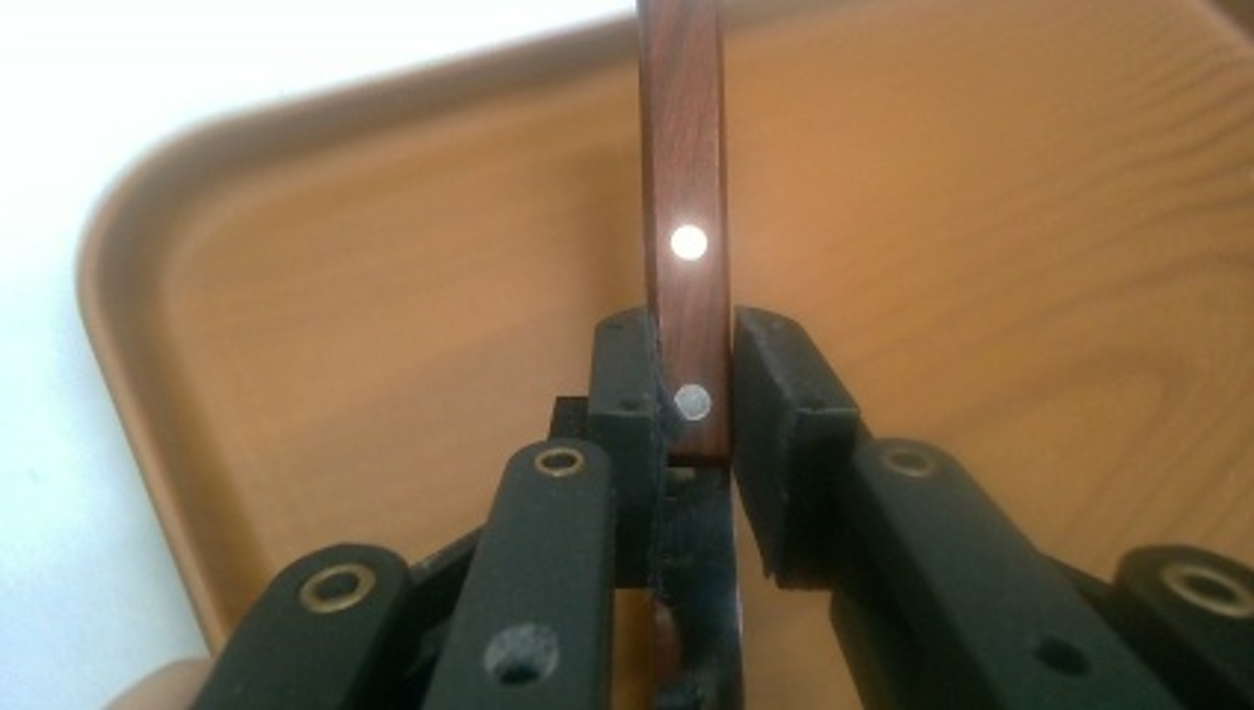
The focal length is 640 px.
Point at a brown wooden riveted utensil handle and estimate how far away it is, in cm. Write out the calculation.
Pixel: (681, 42)
Edges: (645, 233), (722, 230)
Span in pixels = √((722 - 645)² + (233 - 230)²) = 77 px
Real span ≈ 1.2 cm
Distance from the camera = focal length × real span / span in pixels = 640 × 1.2 / 77 = 10.0 cm
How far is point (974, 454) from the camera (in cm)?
15.1
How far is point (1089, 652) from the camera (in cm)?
4.8
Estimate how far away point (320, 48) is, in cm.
15.5
